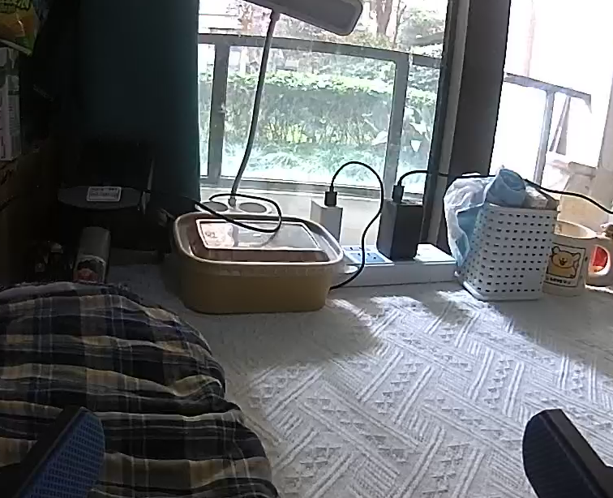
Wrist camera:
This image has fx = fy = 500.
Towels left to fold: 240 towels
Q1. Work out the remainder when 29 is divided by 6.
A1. 5

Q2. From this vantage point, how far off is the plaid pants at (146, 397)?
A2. It's 246 millimeters away.

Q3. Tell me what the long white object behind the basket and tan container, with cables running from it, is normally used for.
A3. It is used to supply electricity to several plugged-in devices at once.

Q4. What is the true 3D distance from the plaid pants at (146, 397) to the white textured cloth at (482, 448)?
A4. approx 221 millimeters

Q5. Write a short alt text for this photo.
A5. Sunlit white textured cloth beside a window

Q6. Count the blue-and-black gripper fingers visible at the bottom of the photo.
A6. Two gripper fingers

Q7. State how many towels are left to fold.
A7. 240 towels

